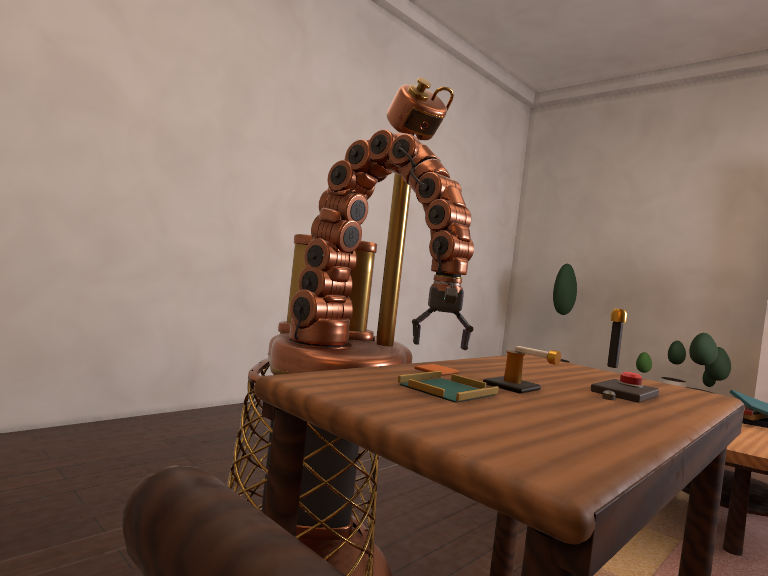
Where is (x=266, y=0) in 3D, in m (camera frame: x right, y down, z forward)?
(-0.796, -1.948, 3.336)

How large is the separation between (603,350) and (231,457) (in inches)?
162.77

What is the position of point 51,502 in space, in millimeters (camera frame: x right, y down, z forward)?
(-1292, 833, 1913)

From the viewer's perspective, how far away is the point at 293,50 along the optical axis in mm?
3525

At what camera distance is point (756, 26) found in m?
3.991

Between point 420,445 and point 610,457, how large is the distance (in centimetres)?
25.0

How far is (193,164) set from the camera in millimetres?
3089

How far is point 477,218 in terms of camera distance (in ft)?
17.722

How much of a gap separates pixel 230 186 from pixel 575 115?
4148 millimetres

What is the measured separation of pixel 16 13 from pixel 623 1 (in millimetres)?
4045

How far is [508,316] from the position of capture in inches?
237.50

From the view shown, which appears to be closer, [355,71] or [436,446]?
[436,446]

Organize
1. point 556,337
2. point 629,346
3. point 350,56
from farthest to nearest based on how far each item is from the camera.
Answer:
1. point 556,337
2. point 629,346
3. point 350,56

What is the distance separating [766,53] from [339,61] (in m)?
3.741

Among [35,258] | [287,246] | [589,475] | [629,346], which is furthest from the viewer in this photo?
[629,346]

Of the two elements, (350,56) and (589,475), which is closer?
(589,475)

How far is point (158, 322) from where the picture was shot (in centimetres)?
303.1

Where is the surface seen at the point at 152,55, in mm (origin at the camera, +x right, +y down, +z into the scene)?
(-1342, -1348, 2854)

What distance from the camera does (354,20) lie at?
153.41 inches

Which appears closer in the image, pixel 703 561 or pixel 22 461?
pixel 703 561

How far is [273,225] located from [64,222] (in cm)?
130.0

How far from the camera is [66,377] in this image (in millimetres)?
2702

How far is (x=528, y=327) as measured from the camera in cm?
584.3
